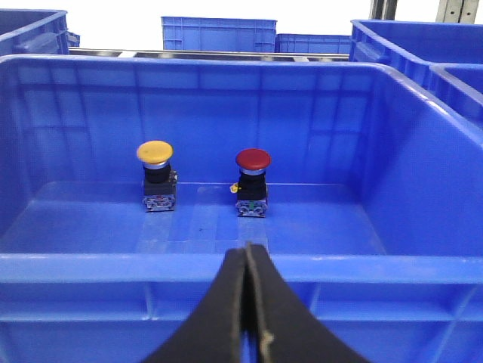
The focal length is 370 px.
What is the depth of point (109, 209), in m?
0.442
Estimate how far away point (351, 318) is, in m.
0.163
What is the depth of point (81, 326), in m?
0.166
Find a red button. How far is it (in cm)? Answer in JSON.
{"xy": [250, 159], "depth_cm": 40.2}
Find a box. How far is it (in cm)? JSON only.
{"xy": [183, 33], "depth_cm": 139.0}
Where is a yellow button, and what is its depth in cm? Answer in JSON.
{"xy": [156, 151], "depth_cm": 40.1}
